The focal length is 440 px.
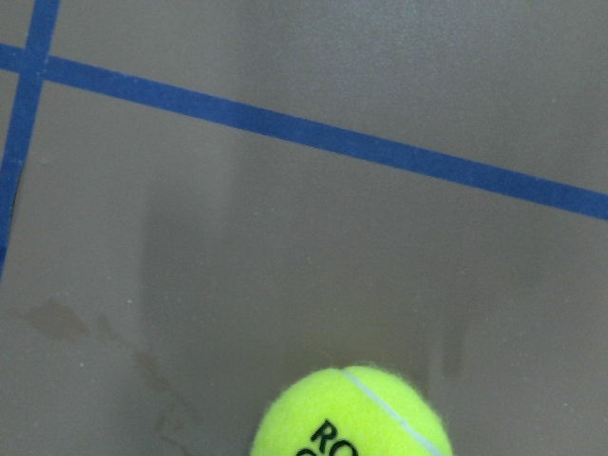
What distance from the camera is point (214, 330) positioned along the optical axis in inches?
7.25

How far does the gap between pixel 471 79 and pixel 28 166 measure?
184 mm

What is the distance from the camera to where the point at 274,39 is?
0.573 ft

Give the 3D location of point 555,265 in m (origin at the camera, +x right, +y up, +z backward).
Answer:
(0.103, -0.016, -0.180)

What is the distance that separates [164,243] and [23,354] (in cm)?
7.9

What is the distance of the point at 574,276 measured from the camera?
180 mm

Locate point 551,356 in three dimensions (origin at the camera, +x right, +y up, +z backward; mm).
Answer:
(103, -55, -183)

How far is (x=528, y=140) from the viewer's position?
0.577ft

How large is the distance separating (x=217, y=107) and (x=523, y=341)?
0.159 meters

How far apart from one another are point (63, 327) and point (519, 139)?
204mm

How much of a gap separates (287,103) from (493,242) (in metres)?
0.101

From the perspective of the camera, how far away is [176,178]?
0.589ft

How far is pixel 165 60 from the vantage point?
0.578ft

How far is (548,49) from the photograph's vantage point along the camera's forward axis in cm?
17.3

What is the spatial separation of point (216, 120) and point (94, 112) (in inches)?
1.96

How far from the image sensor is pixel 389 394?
0.141 meters

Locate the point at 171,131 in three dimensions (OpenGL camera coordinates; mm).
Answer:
(-54, 39, -178)

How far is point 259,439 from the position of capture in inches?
5.69
